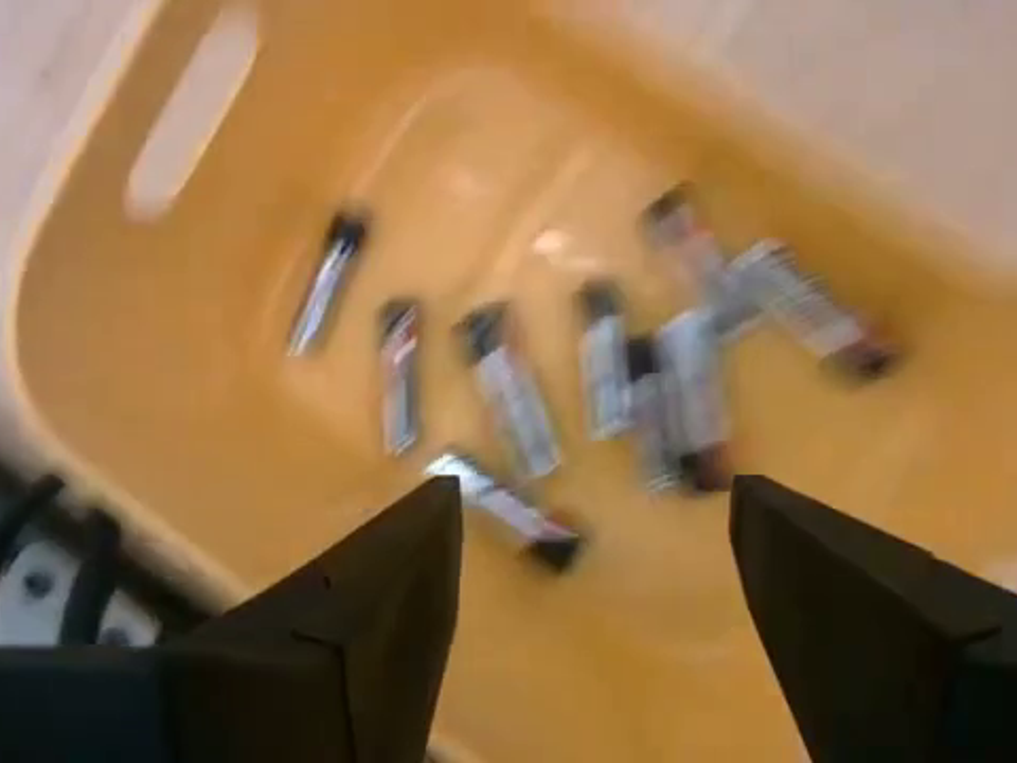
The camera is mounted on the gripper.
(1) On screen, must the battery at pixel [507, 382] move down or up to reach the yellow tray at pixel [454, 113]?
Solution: up
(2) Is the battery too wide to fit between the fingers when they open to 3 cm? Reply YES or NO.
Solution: NO
